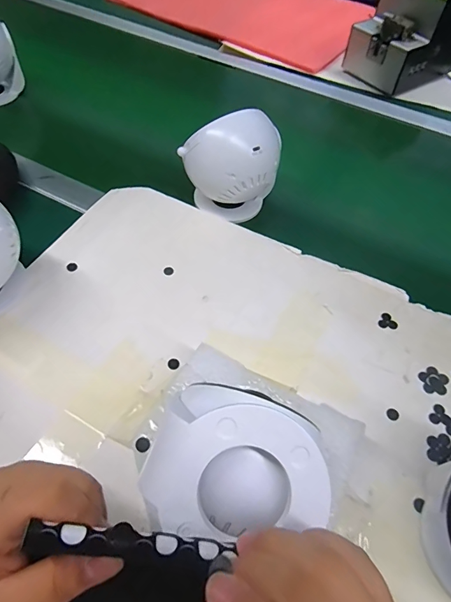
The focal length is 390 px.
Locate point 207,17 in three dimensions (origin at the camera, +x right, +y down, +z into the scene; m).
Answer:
(-0.040, -0.640, 0.845)

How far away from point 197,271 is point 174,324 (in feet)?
0.219

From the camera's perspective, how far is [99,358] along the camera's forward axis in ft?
1.197

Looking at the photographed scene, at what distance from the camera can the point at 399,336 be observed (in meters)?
0.390

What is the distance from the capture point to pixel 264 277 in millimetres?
424

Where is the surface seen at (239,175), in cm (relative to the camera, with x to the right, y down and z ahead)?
(1.5, -13.1, 40.0)

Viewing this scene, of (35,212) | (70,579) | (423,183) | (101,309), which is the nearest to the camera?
(70,579)

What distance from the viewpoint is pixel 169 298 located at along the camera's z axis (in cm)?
40.4

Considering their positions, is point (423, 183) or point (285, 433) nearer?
point (285, 433)

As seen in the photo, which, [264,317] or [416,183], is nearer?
[264,317]

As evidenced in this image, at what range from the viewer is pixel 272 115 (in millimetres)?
1131

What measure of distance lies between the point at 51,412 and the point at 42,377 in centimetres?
3.6

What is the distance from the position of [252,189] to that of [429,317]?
0.754ft

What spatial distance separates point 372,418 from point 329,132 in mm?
998

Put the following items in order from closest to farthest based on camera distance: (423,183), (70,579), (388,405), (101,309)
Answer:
(70,579)
(388,405)
(101,309)
(423,183)

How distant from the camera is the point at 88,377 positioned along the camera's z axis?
1.161ft

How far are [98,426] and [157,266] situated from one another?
171 millimetres

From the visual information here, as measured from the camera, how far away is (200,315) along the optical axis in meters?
0.394

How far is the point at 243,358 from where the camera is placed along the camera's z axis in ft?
1.218

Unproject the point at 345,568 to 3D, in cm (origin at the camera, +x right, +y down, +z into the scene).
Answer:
(4.6, 10.2, 15.4)

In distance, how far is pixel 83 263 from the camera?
420 millimetres

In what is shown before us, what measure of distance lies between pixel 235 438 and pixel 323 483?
0.051 metres

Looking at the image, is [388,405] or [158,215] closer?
[388,405]
